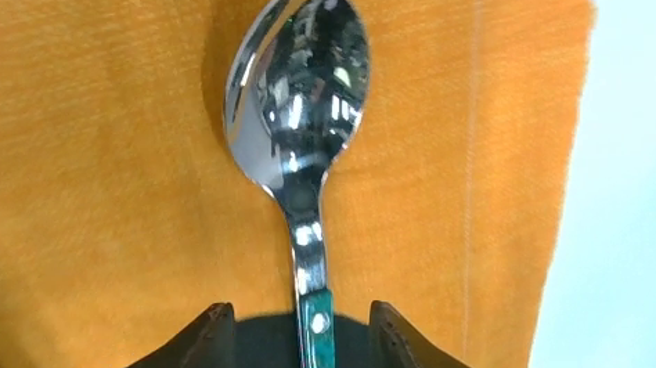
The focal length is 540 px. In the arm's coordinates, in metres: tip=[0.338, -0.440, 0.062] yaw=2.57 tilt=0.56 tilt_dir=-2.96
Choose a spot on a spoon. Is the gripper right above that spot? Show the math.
Spoon: pixel (299, 94)
Going straight down, the gripper lands at: (259, 262)
Gap right in the image ≈ 0.008 m
Gap up in the image ≈ 0.056 m
Image right, in the arm's axes = (cos(yaw), sin(yaw)) = (cos(2.57), sin(2.57)) = (-0.841, 0.541)
Image up, in the arm's axes = (-sin(yaw), cos(yaw)) = (-0.541, -0.841)
Move = gap right × image right + gap up × image up = 0.008 × (-0.841, 0.541) + 0.056 × (-0.541, -0.841) = (-0.037, -0.043) m
Target = tip + move = (0.338, -0.440) + (-0.037, -0.043) = (0.301, -0.483) m
Distance to move = √((-0.037)² + (-0.043)²) = 0.057 m
Lined up (within 0.02 m)? 0.057 ≥ 0.02, so no
